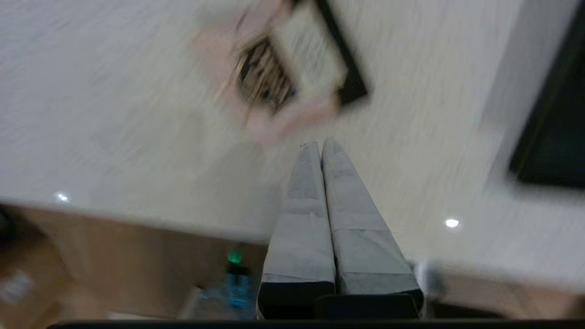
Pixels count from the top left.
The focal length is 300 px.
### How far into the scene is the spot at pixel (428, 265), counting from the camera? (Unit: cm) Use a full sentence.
From where the picture was taken, the spot at pixel (428, 265) is about 25.7 centimetres away.

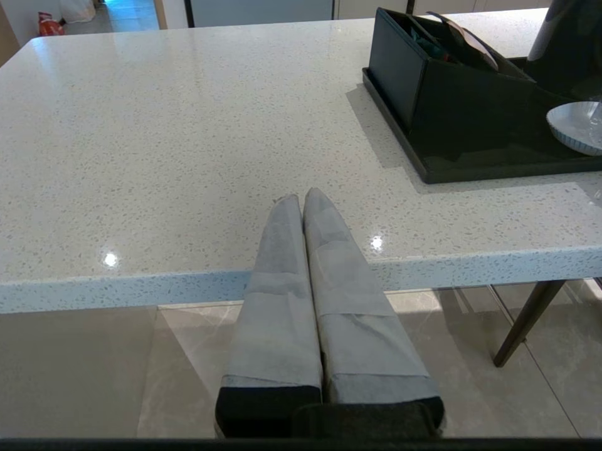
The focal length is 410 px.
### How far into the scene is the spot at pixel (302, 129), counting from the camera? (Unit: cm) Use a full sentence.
From where the picture was taken, the spot at pixel (302, 129) is about 46.7 centimetres away.

